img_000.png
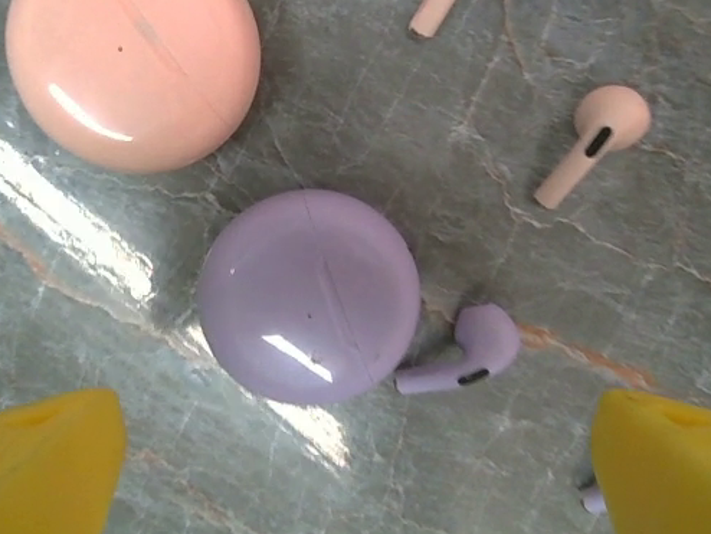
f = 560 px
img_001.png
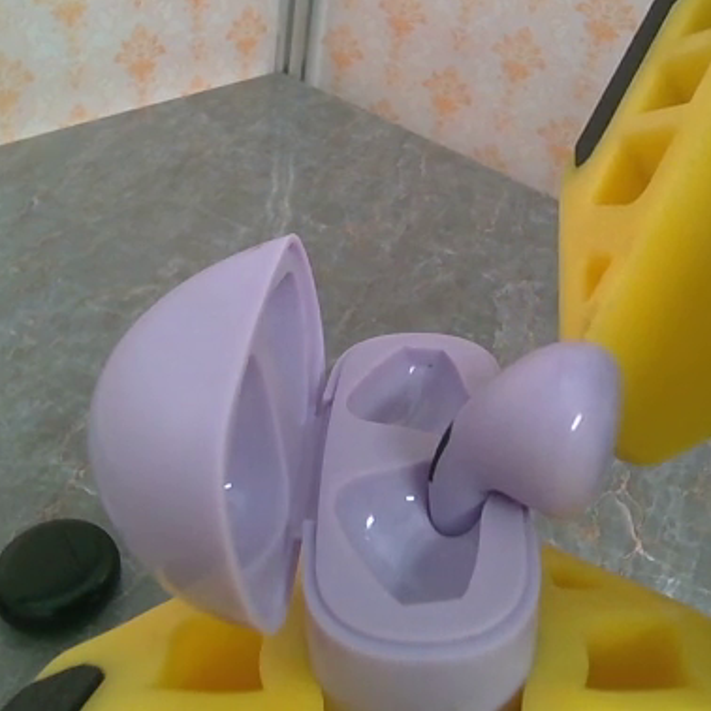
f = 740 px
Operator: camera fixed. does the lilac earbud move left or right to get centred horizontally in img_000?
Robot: left
